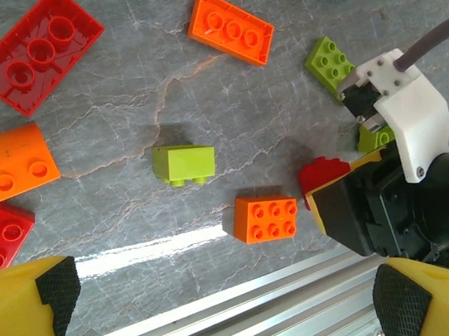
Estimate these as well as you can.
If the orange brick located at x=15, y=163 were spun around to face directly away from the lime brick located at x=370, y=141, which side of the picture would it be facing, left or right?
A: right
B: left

B

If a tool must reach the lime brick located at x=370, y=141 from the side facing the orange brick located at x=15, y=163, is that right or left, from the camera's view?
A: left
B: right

A

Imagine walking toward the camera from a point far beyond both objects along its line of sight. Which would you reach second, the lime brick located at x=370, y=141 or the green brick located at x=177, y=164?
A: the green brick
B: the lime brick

A

